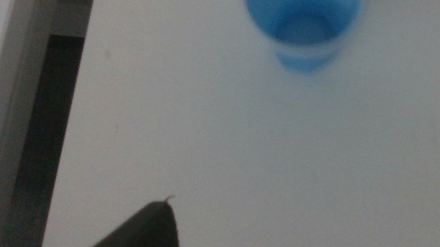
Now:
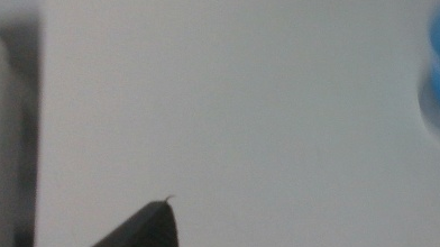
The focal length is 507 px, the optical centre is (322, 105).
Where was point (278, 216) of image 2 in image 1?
[363, 173]
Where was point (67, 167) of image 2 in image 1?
[114, 23]
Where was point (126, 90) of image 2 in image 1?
out of view
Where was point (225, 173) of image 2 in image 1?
[309, 98]
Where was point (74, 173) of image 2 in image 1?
[121, 33]
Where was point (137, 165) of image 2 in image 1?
[203, 50]
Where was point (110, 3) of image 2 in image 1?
out of view
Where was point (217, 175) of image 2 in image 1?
[299, 97]
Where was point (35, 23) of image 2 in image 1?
out of view
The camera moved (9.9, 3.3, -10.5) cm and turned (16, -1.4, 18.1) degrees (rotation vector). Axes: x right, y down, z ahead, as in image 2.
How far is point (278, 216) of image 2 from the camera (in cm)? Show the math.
In image 1: (363, 173)
Lens distortion: small
Without the rotation = (363, 173) rotated by (-16, 1.4, -18.1) degrees = (423, 305)
Parallax in x = 423 − 278 = 145 px
Pixels from centre = 423 − 322 = 101 px
Depth = (focal length × move right − pixels from centre × move ahead) / parallax = (507 × 9.9 − 101 × (-10.5)) / 145 = (5019.3 − (-1060.5)) / 145 = 6079.8 / 145 = 41.9 cm
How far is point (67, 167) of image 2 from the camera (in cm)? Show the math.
In image 1: (114, 23)
Lens distortion: small
Without the rotation = (114, 23) rotated by (-16, 1.4, -18.1) degrees = (133, 230)
Parallax in x = 133 − 67 = 66 px
Pixels from centre = 133 − 322 = -189 px
Depth = (focal length × move right − pixels from centre × move ahead) / parallax = (507 × 9.9 − (-189) × (-10.5)) / 66 = (5019.3 − 1984.5) / 66 = 3034.8 / 66 = 46.0 cm
